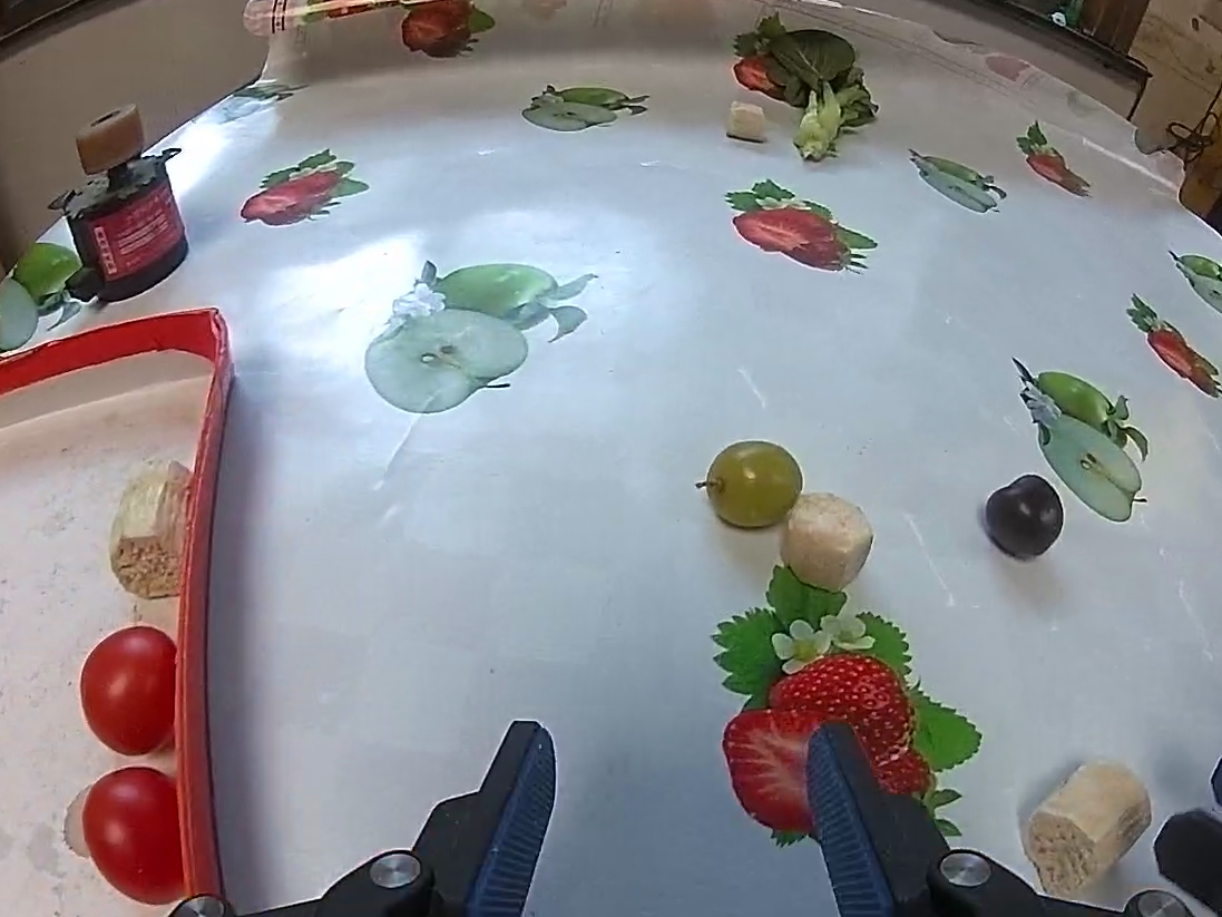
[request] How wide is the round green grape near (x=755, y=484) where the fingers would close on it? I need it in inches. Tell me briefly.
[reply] 1.1 inches or so.
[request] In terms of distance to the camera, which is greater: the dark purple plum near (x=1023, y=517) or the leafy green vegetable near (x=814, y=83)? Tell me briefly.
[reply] The farther one is the leafy green vegetable.
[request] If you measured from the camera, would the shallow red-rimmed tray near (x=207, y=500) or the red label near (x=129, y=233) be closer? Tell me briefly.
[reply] That's the shallow red-rimmed tray.
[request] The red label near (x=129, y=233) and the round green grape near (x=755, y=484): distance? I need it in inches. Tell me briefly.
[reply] Roughly 12.0 inches.
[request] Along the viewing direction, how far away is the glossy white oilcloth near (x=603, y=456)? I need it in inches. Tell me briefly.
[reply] Its depth is about 8.5 inches.
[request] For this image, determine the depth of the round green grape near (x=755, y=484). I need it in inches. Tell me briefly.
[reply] Roughly 7.6 inches.
